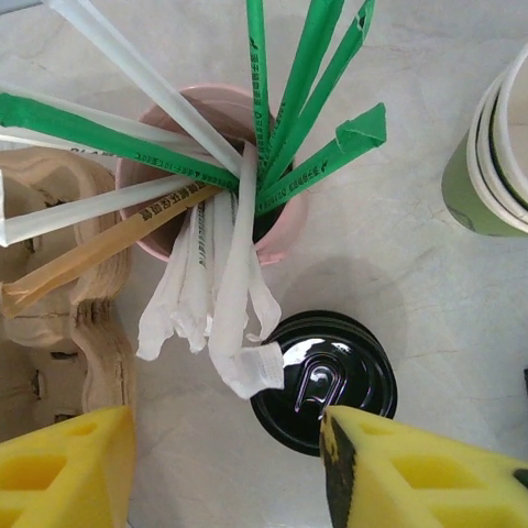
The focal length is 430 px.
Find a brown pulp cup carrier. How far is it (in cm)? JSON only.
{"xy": [53, 363], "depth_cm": 31.3}
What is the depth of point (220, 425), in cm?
32.7
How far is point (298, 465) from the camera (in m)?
0.31
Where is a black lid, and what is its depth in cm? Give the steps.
Location: (337, 363)
Endpoints: (254, 412), (381, 346)
Apparent size = √((381 - 254)² + (412 - 346)²) = 143 px
True size ≈ 9.2 cm
Distance = focal length × true size / apparent size = 430 × 9.2 / 143 = 27.7 cm
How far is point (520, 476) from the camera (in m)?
0.06
